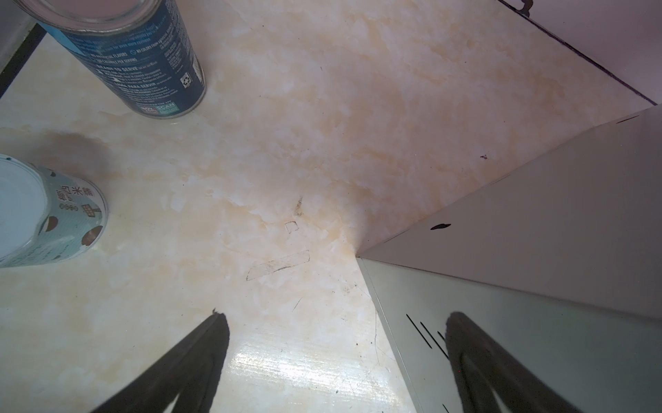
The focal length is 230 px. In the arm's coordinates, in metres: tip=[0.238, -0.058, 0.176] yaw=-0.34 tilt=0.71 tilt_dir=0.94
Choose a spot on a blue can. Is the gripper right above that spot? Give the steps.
Blue can: pixel (143, 60)
Where the gripper would land: (295, 278)
Gap right in the image ≈ -0.125 m
Gap up in the image ≈ 0.159 m
Image right, in the arm's axes = (cos(yaw), sin(yaw)) = (cos(-0.34), sin(-0.34)) = (0.943, -0.333)
Image up, in the arm's axes = (-sin(yaw), cos(yaw)) = (0.333, 0.943)
Move = gap right × image right + gap up × image up = -0.125 × (0.943, -0.333) + 0.159 × (0.333, 0.943) = (-0.065, 0.192) m
New position = tip + move = (0.238, -0.058) + (-0.065, 0.192) = (0.173, 0.134) m
Length of the move = √((-0.065)² + 0.192²) = 0.203 m
Lined up (within 0.02 m)? 0.203 ≥ 0.02, so no
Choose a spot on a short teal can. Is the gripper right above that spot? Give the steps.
Short teal can: pixel (68, 219)
Where the gripper would land: (295, 278)
Gap right in the image ≈ -0.179 m
Gap up in the image ≈ 0.052 m
Image right, in the arm's axes = (cos(yaw), sin(yaw)) = (cos(-0.34), sin(-0.34)) = (0.943, -0.333)
Image up, in the arm's axes = (-sin(yaw), cos(yaw)) = (0.333, 0.943)
Move = gap right × image right + gap up × image up = -0.179 × (0.943, -0.333) + 0.052 × (0.333, 0.943) = (-0.151, 0.109) m
New position = tip + move = (0.238, -0.058) + (-0.151, 0.109) = (0.087, 0.051) m
Length of the move = √((-0.151)² + 0.109²) = 0.186 m
Lined up (within 0.02 m)? 0.186 ≥ 0.02, so no
